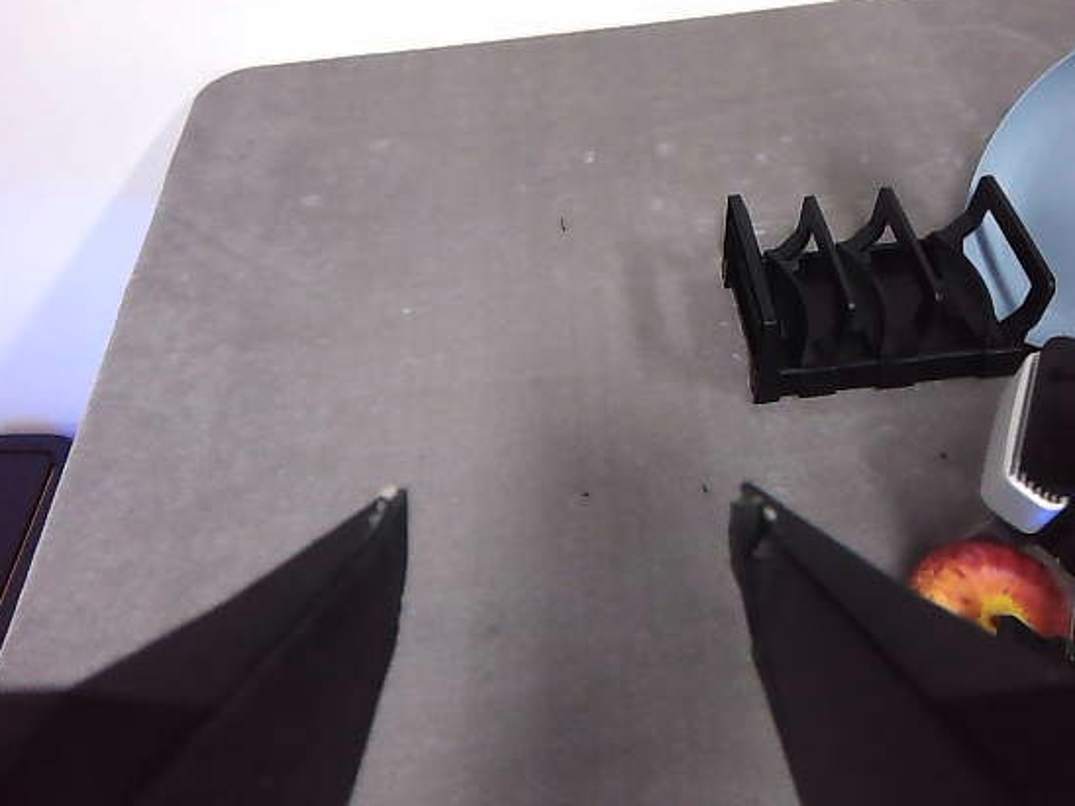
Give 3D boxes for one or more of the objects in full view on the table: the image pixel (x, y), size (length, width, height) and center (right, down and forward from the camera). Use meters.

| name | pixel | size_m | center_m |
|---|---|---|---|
| black dish rack | [885, 304] | [0.189, 0.146, 0.078] | [0.224, -0.088, 0.585] |

